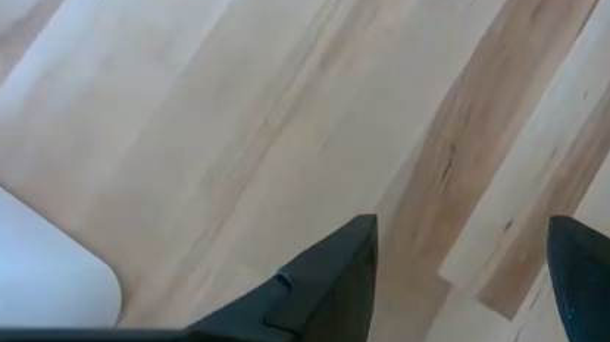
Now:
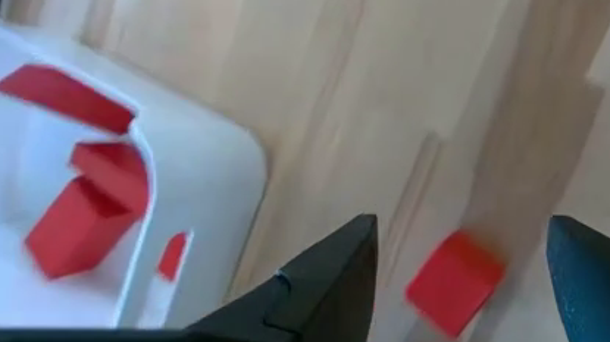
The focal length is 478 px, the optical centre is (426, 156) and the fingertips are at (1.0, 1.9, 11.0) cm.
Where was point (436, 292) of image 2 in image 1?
out of view
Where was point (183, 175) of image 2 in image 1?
[27, 314]
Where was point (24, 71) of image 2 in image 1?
out of view
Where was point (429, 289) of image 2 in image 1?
out of view
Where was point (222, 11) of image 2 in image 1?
[108, 144]
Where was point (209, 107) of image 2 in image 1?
[70, 232]
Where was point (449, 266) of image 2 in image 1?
out of view
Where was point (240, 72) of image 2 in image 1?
[114, 205]
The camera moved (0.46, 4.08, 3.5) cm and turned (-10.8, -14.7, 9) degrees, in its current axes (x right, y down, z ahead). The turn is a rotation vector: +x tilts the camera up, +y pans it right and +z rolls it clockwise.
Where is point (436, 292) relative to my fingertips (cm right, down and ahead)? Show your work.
Match in image 1: out of view, so can't triangulate
Depth by eye ~ 20.3 cm
Right of the camera = (x - centre x) * depth / focal length = (436 - 426) * 20.3 / 478 = 0.4 cm
Down from the camera = (y - centre y) * depth / focal length = (292 - 156) * 20.3 / 478 = 5.8 cm
Offset = (right, down, depth) - fingertips = (0.4, 5.8, 20.3) - (1.0, 1.9, 11.0) = (-0.6, 3.9, 9.3) cm
Between the fingers? no
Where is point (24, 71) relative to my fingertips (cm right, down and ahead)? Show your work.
Match in image 1: out of view, so can't triangulate
Depth by eye ~ 23.7 cm
Right of the camera ~ -20.3 cm
Down from the camera ~ -4.3 cm
Offset = (right, down, depth) - fingertips = (-20.3, -4.3, 23.7) - (1.0, 1.9, 11.0) = (-21.3, -6.2, 12.7) cm
Between the fingers? no
